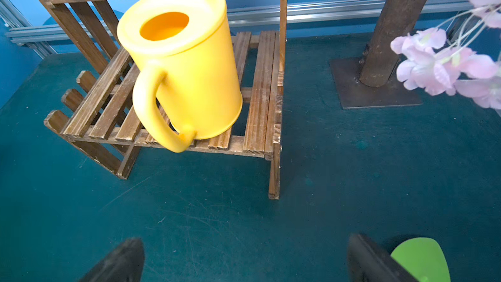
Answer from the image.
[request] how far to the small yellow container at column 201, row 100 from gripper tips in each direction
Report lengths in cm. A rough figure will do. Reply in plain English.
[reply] Should be 4 cm to the left, 2 cm up and 13 cm forward.
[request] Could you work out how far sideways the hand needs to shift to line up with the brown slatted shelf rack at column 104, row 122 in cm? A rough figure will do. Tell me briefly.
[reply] Close to 19 cm to the left.
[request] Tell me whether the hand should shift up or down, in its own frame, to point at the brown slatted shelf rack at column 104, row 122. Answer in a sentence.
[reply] In the gripper's frame, the vertical direction toward the brown slatted shelf rack at column 104, row 122 is down.
